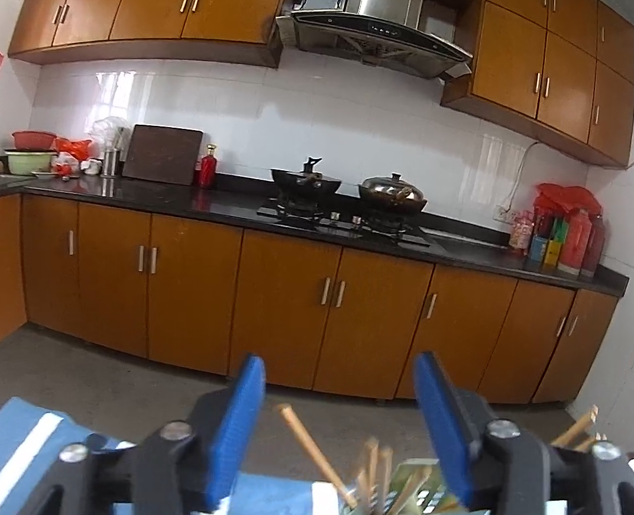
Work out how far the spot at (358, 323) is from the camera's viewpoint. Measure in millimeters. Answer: 1428 mm
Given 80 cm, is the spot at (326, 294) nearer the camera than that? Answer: no
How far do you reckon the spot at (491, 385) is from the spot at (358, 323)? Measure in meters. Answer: 0.762 m
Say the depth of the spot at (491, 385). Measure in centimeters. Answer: 152.8 cm
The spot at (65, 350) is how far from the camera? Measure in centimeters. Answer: 140.3 cm
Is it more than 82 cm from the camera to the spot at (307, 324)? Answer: yes
